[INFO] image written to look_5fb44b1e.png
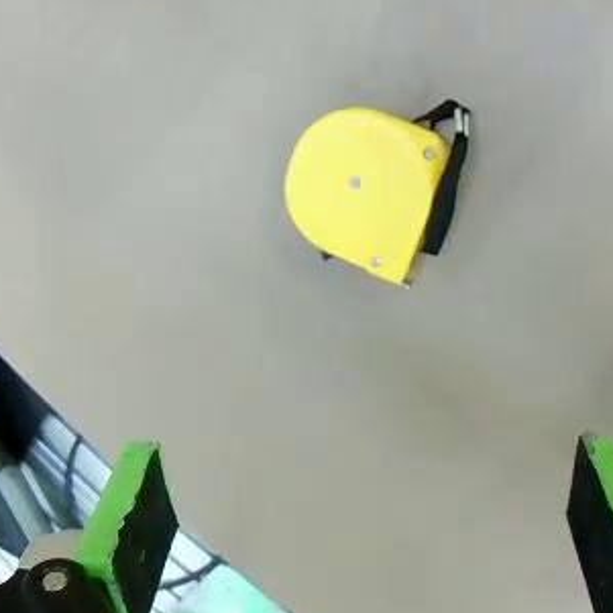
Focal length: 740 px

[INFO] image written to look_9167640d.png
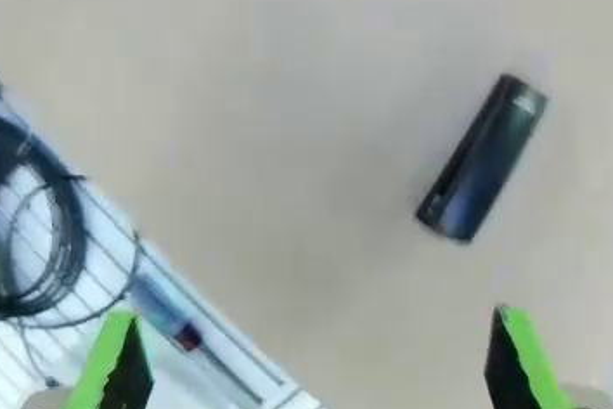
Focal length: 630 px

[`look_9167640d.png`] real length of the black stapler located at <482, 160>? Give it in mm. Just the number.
114
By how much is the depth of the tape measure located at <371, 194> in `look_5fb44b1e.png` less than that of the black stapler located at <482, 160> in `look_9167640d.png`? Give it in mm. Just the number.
118
